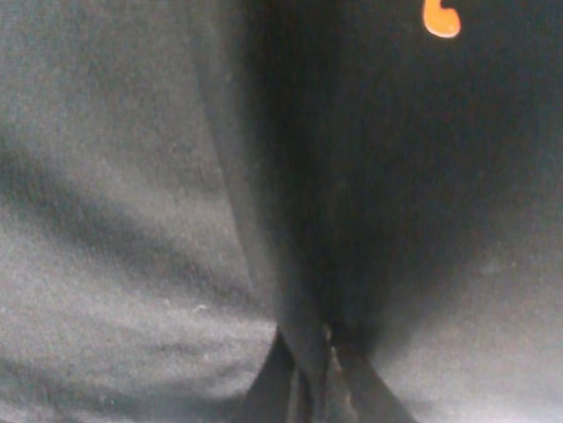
Measure the black cloth at pixel (263, 220) to the surface at (433, 337), straight line. I need it in mm.
Answer:
44
What's the distance from my viewpoint to the black cloth at pixel (263, 220), in mm?
Answer:
114
please estimate depth for the surface at (403, 326)
I need it in mm.
Answer:
120
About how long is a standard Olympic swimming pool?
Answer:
50 metres
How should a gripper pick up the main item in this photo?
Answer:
Pinch a raised fold gently and lift slowly so the material doesn't slip or snag.
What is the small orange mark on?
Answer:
The orange mark is on the dark cloth.
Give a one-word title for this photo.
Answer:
Fabric
